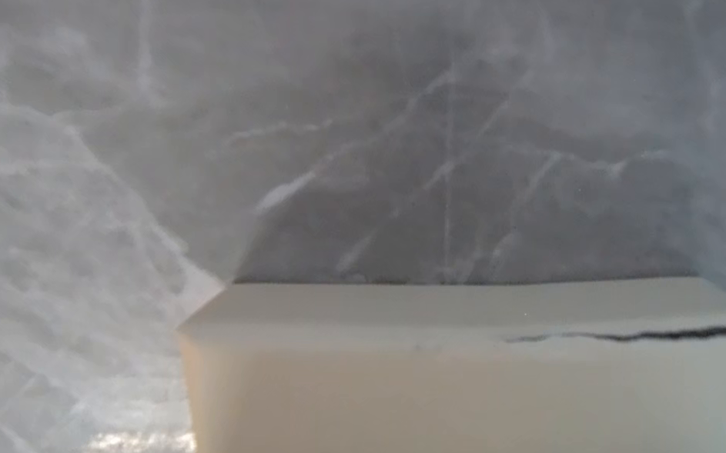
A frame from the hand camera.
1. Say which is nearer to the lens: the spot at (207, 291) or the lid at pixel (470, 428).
The lid at pixel (470, 428) is in front.
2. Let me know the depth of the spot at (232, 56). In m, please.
Roughly 0.093 m from the viewpoint.
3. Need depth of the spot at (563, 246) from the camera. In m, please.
0.091 m.
